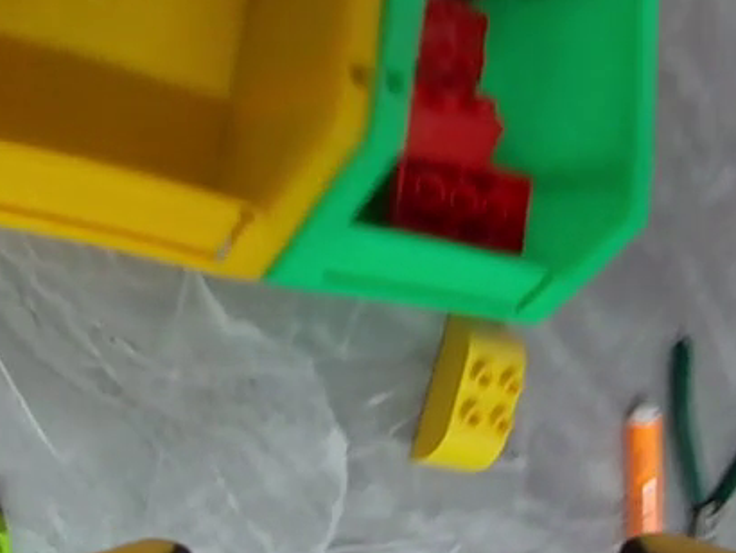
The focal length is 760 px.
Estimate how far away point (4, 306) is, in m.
0.21
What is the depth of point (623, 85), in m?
0.27
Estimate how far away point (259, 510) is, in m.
0.26
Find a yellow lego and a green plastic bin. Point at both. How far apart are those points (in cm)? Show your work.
Yellow lego: pixel (474, 386), depth ≈ 28.8 cm
Green plastic bin: pixel (569, 72), depth ≈ 29.6 cm
Offset across the image ≈ 12.9 cm
Depth offset = 29.6 - 28.8 = 0.8 cm
Distance = sqrt(offset across the image^2 + depth offset^2) = sqrt(12.9^2 + 0.8^2) = 12.9 cm
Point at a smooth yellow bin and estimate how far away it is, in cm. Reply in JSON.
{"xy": [135, 72], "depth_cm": 23.6}
